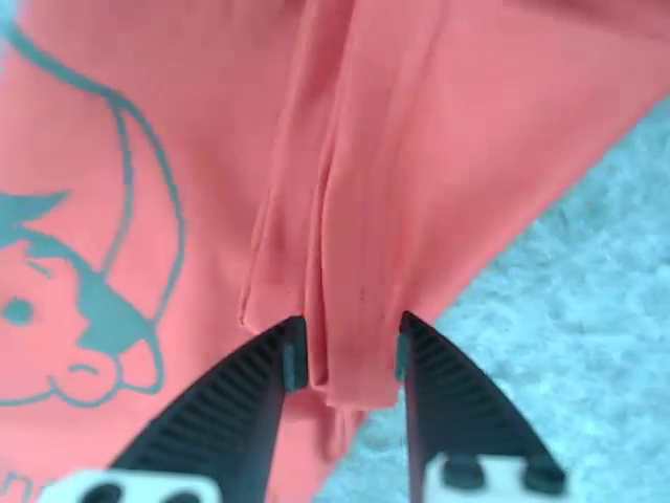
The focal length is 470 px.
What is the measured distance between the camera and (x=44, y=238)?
5.31 inches

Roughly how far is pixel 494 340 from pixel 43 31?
6.27 inches

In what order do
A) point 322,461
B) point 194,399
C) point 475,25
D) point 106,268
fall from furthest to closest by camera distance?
point 322,461, point 106,268, point 475,25, point 194,399

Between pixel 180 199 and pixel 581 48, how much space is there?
0.111 metres

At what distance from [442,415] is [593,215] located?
3.49 inches

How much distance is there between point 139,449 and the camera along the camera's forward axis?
8.4cm

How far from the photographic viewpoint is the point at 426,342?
0.384 ft

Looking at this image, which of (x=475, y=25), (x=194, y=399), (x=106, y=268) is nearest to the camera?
(x=194, y=399)

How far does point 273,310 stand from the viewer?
0.141 metres

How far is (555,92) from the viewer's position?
0.121m

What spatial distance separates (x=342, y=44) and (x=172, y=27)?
4.2 centimetres

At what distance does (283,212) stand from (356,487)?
123mm

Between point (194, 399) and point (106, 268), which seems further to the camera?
point (106, 268)

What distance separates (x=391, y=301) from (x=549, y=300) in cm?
5.8

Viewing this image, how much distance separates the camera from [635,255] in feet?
0.492

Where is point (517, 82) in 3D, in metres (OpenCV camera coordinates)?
(0.047, -0.043, 0.121)

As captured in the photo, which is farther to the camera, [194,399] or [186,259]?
[186,259]

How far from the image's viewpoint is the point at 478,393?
0.098 meters

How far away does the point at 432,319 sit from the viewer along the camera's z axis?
0.140 metres

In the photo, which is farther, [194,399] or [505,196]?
[505,196]

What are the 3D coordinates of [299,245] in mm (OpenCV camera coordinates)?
(-9, -2, 134)

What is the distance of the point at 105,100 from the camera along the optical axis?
0.121 metres

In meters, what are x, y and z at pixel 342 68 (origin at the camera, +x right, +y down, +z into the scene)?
(0.002, -0.046, 0.119)
